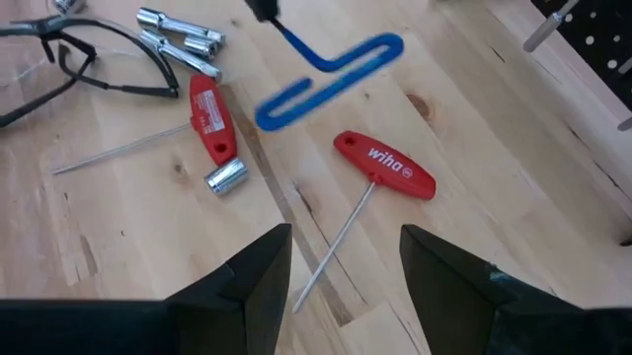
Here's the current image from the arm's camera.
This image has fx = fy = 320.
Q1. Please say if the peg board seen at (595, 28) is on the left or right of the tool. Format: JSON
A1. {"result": "right"}

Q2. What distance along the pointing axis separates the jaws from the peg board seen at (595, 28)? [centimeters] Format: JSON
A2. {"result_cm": 16.0}

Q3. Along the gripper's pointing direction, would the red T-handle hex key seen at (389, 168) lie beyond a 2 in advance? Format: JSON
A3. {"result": true}

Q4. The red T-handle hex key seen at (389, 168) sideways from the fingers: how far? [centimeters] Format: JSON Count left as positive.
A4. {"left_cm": -3.8}

